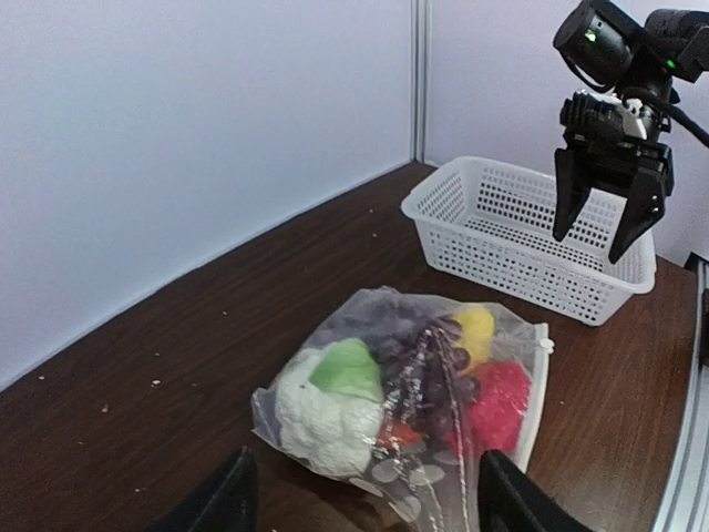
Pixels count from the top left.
How much distance separates the camera from pixel x=513, y=223?
a: 332cm
b: 191cm
c: 110cm
d: 63cm
-> d
How much distance separates the camera from pixel x=497, y=430?
a: 26cm
b: 45cm
-> a
How much distance separates the camera from pixel x=487, y=269?
a: 181cm
b: 116cm
c: 75cm
d: 48cm
-> d
How much distance separates the camera from pixel x=68, y=201?
a: 40cm
b: 63cm
-> a
How much distance separates the camera from pixel x=479, y=275?
a: 90cm
b: 50cm
c: 28cm
-> b
How much distance separates the camera from pixel x=649, y=510?
a: 24cm
b: 52cm
c: 11cm
-> a
the depth at pixel x=136, y=60?
a: 71cm
b: 39cm
c: 22cm
-> b
